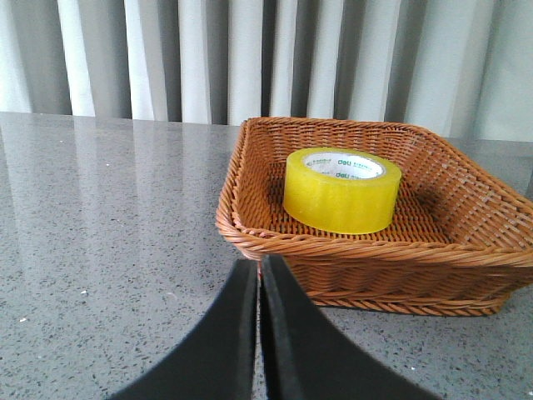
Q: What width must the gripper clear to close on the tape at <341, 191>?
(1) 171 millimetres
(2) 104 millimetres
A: 2
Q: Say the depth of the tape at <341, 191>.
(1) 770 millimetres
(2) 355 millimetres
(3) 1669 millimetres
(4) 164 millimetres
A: 2
